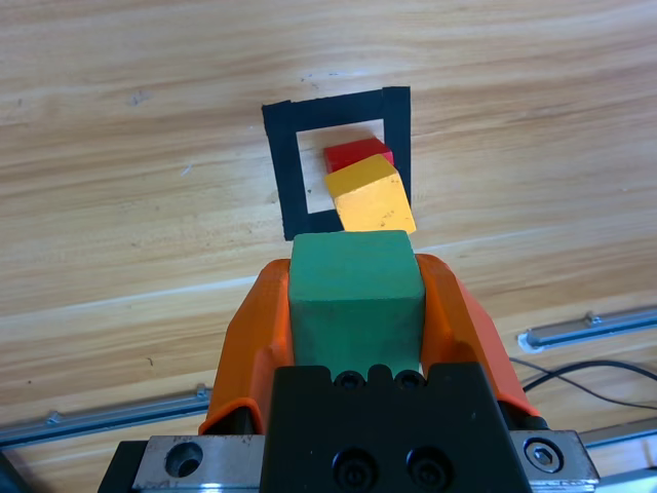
How much distance separates the camera from pixel (66, 22) (meters)? A rough figure will do.
0.23 m
Determine whether pixel (252, 88) or pixel (607, 123) is closer to the camera.
pixel (252, 88)
How far is pixel (606, 251) from where the picture was taken (meters)? A rough figure will do.
0.37 m
How far away from the viewer does pixel (80, 392) sit (meters)? A rough figure will do.
0.36 m
Find the depth of pixel (431, 435). Measure in meters. A rough figure will do.
0.07 m
